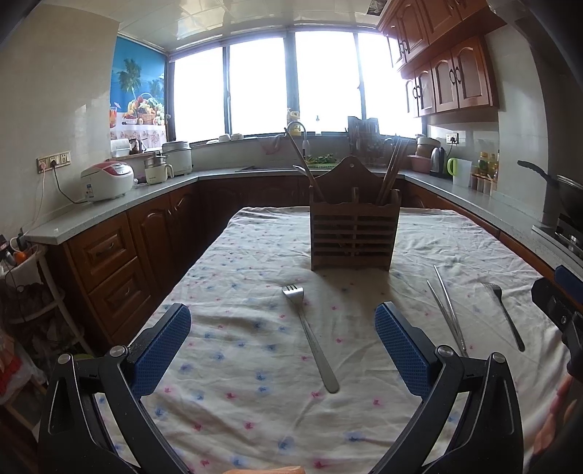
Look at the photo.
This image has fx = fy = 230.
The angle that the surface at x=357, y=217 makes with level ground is 89 deg.
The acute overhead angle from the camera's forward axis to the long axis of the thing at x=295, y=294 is 17 deg.
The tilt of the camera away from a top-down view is 67 deg.
